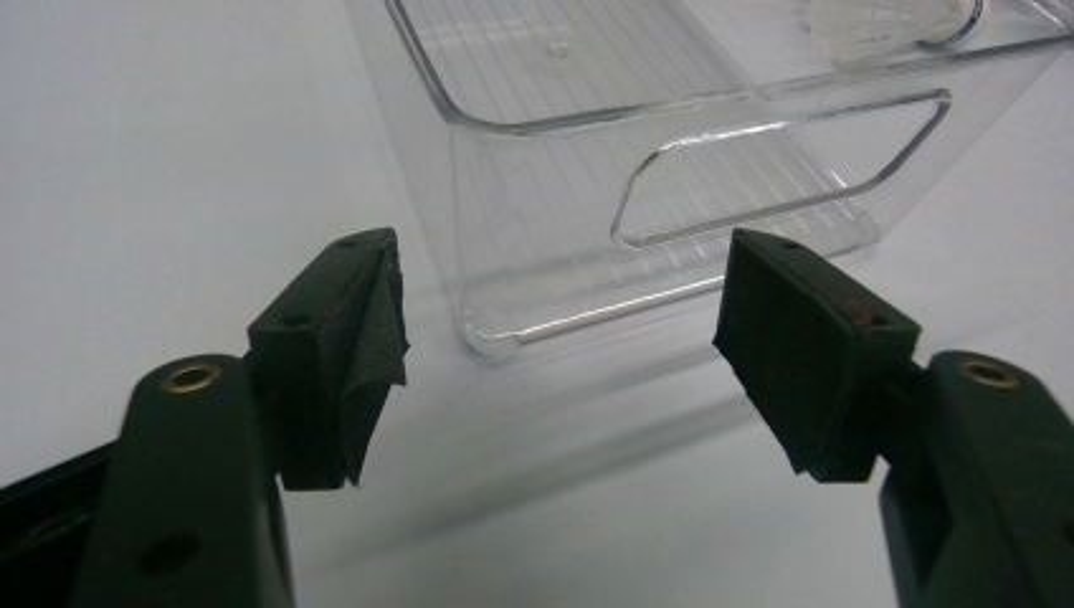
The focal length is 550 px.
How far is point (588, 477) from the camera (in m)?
0.14
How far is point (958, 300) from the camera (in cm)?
18.6
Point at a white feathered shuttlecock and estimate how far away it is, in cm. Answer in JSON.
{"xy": [859, 29], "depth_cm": 27.6}
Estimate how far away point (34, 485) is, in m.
0.06
